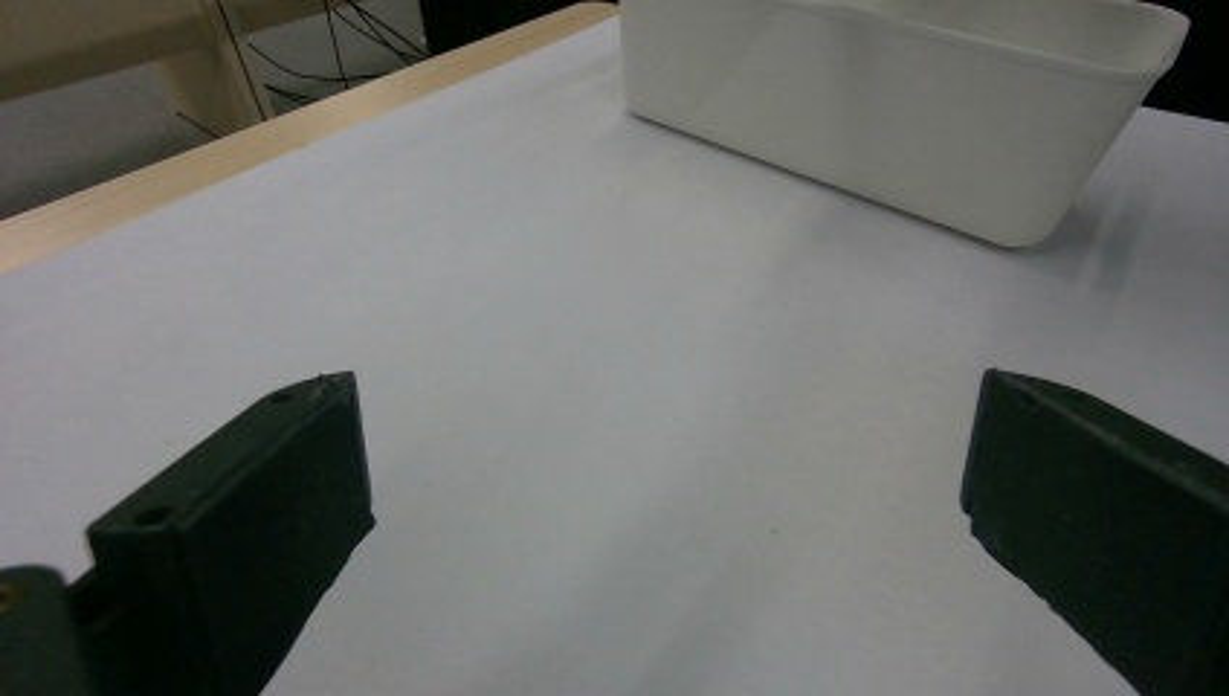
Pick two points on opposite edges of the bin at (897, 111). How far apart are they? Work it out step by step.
Real span ≈ 24.4 cm
Opposite edges: (656, 124), (1126, 124)
Span in the image = 1126 - 656 = 470 px
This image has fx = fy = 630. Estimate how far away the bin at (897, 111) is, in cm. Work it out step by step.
Depth = focal length × real span / span in the image = 630 × 24.4 / 470 = 32.7 cm
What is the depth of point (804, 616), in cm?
19.1
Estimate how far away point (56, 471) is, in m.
0.22
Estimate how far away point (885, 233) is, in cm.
33.7
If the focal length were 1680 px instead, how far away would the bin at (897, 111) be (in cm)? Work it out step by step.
Depth = focal length × real span / span in the image = 1680 × 24.4 / 470 = 87.2 cm
